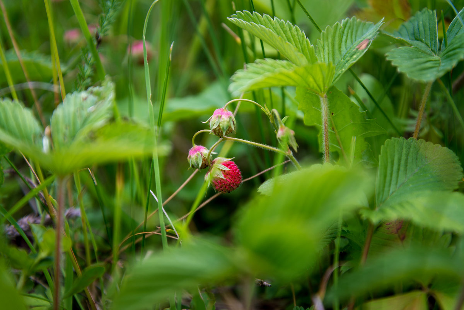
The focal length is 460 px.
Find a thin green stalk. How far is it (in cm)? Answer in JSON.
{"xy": [117, 216], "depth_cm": 21.8}
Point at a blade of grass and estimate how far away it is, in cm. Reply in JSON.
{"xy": [147, 206], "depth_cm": 19.3}
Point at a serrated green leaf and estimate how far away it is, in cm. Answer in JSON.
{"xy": [301, 217], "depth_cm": 13.3}
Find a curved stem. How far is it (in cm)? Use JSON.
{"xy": [267, 147], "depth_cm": 18.2}
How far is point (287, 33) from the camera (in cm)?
17.7
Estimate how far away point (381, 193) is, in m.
0.17
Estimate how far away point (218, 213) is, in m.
0.29
